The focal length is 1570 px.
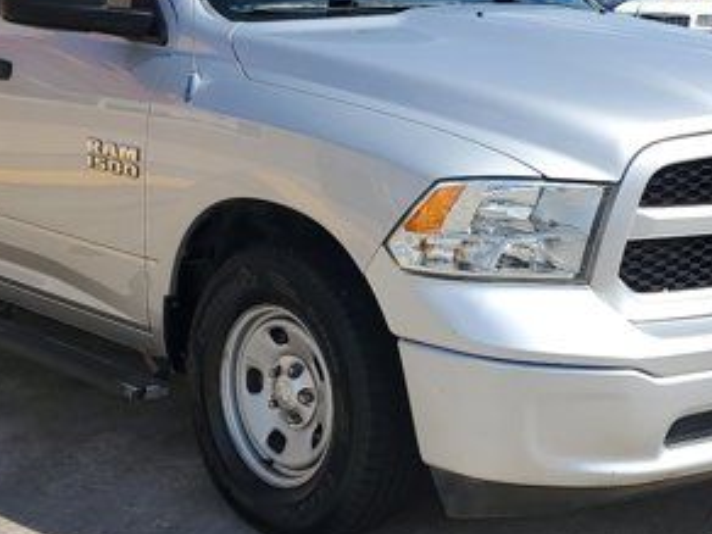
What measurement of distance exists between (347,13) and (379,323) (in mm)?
1256

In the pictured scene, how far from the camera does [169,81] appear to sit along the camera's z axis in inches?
181

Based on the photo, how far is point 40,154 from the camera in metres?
5.07

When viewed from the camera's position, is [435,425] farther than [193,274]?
No

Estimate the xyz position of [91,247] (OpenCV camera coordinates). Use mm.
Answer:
(-836, -62, 4950)

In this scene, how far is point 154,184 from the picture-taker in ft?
15.2

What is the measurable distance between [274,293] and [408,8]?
126 cm

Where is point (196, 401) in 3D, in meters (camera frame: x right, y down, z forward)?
(-0.47, 0.39, 4.66)

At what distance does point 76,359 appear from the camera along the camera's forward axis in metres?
5.14

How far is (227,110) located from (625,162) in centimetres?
118

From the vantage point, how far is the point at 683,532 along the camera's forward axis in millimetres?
4626

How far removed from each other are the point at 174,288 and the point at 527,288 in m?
1.27

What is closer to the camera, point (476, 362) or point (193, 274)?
point (476, 362)

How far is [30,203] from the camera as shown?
5166mm

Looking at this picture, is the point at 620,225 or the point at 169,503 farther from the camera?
the point at 169,503

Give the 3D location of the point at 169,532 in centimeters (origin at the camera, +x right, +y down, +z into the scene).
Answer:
(-54, 77, 459)

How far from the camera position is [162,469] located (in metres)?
5.11

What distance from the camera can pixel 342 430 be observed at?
4.15m

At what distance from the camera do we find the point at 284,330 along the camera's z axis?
14.4 feet

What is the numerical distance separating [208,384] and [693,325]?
1.44 m

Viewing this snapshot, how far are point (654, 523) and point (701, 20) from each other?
1738cm
